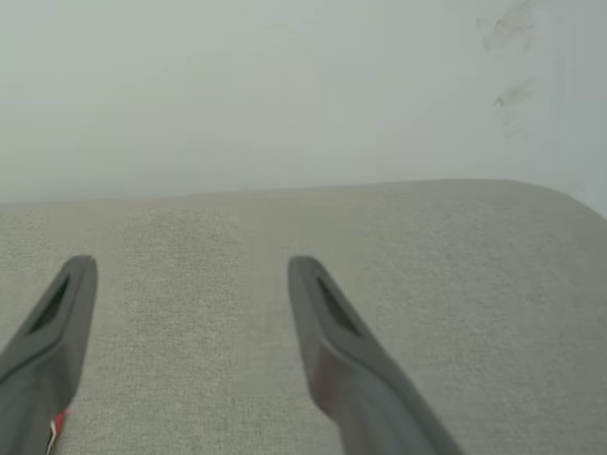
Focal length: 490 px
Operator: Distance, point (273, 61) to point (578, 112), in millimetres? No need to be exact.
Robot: 393 mm
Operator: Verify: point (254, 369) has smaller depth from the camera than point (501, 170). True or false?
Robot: True
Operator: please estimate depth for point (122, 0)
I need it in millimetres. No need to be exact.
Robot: 539 mm
